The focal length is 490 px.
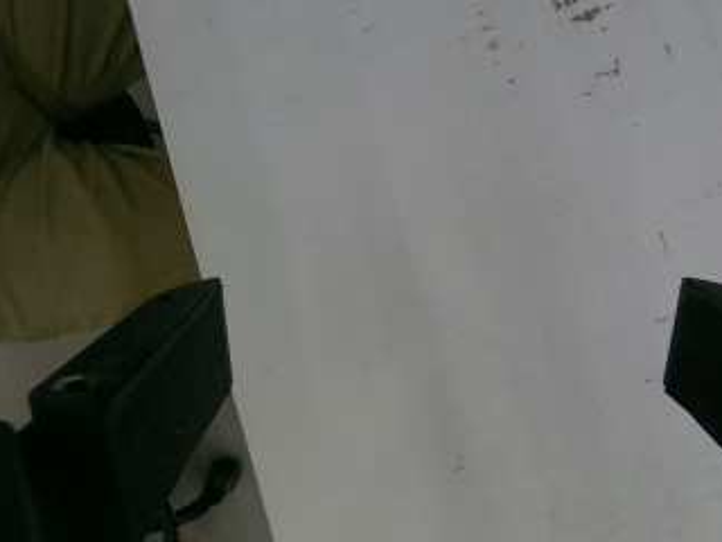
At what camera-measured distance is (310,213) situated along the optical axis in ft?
0.853

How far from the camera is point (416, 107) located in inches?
10.22

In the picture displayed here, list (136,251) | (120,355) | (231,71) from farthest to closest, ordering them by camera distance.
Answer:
(136,251) → (231,71) → (120,355)

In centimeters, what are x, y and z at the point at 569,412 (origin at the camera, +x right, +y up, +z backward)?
(10.6, -7.2, -24.1)

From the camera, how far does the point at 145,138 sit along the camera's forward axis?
537 millimetres

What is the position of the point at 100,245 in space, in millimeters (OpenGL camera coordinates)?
(-200, 20, -394)

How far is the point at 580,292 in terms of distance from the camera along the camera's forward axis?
0.245m

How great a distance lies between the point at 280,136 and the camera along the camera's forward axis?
26.5 centimetres

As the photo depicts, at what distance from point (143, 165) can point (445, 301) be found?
0.300 meters

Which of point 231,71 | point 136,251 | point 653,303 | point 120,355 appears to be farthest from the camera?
point 136,251

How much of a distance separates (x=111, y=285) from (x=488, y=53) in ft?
1.069

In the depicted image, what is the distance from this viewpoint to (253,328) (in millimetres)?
258

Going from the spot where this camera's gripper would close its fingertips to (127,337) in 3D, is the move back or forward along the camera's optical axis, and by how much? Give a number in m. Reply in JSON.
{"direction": "back", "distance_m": 0.036}

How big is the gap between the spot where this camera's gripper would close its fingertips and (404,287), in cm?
14.1

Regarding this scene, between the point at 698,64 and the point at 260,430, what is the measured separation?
0.302 meters

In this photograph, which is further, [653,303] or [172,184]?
[172,184]

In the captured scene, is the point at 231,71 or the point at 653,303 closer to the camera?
the point at 653,303

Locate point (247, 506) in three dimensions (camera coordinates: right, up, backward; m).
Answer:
(-0.183, -0.382, -0.805)

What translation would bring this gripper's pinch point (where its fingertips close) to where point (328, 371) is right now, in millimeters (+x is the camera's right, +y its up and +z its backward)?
(-34, -43, -142)

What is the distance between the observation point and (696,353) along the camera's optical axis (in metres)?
0.083

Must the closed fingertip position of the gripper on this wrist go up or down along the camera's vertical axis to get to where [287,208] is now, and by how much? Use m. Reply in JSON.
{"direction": "up", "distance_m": 0.041}

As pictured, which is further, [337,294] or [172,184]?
[172,184]

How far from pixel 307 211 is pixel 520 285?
4.61 inches

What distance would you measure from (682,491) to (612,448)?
41 mm

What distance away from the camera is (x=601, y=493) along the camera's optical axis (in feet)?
0.776

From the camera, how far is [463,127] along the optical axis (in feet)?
0.842

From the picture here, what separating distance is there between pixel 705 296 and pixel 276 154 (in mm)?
221
